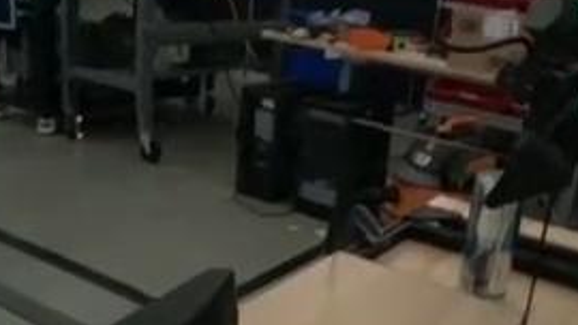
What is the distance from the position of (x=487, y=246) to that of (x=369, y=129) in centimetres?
257.2

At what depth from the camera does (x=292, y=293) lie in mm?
597

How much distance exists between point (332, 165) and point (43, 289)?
137.6cm

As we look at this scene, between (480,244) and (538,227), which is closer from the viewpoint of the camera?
(480,244)

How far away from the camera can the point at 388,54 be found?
313.1 cm

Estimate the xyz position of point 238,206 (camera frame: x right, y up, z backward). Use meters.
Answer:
(-0.220, -0.204, -3.256)

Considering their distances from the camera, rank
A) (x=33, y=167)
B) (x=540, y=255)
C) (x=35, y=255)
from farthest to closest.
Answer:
(x=33, y=167), (x=35, y=255), (x=540, y=255)

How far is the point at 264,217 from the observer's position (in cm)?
315.8

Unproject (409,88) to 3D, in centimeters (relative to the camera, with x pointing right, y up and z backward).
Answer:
(61.8, 37.4, -348.5)

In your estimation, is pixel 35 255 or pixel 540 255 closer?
pixel 540 255

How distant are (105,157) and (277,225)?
1176mm

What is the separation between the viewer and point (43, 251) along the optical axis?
2.681m

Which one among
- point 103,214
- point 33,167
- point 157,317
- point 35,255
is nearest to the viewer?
point 157,317

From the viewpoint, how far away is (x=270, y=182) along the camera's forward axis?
10.991 feet

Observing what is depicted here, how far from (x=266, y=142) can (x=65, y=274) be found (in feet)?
3.853

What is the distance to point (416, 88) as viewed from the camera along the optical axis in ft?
11.450

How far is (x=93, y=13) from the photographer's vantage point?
12.905 ft

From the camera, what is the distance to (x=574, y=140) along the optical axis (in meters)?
0.575

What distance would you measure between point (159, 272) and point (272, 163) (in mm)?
940

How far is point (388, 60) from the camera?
3.087m

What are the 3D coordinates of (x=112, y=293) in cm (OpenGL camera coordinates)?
(-58.0, -44.2, -240.4)

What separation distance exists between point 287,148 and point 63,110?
137.6cm

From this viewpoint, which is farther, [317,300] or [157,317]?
[317,300]
